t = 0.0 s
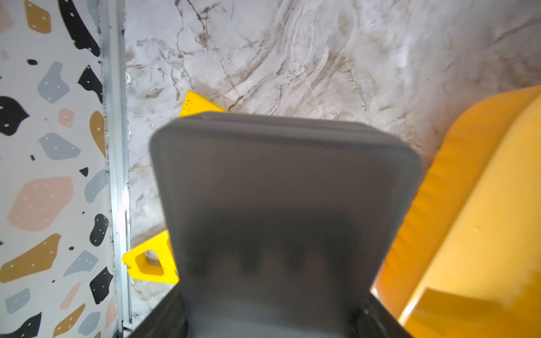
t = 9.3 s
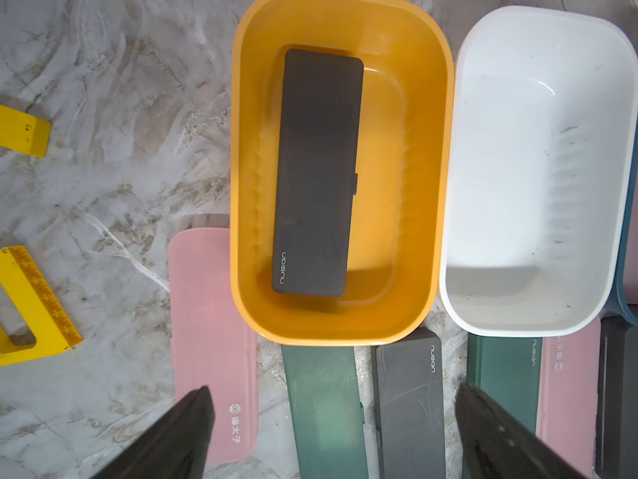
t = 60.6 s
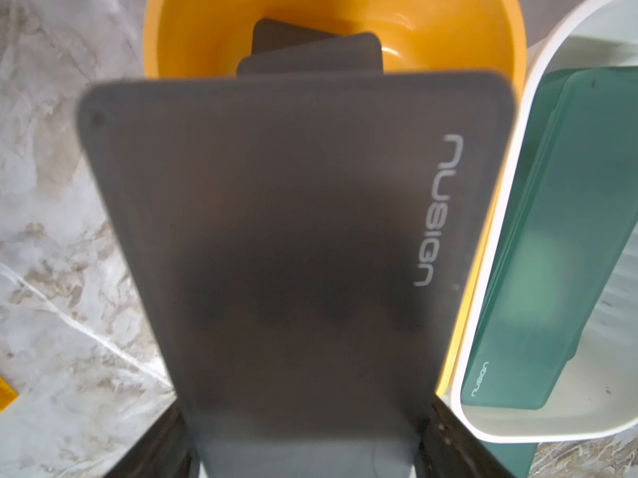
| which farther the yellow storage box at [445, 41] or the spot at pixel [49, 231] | the spot at pixel [49, 231] |
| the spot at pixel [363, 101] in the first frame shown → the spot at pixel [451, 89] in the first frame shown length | 7.3 cm |
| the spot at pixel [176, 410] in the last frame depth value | 7.6 cm |
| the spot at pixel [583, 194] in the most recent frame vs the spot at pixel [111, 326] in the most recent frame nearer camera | the spot at pixel [583, 194] in the most recent frame |
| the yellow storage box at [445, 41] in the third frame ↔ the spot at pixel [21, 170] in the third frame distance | 26.4 cm |
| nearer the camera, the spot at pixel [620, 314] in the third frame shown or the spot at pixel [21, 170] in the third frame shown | the spot at pixel [21, 170] in the third frame shown |
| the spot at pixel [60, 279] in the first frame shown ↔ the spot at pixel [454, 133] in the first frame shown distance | 48.3 cm |
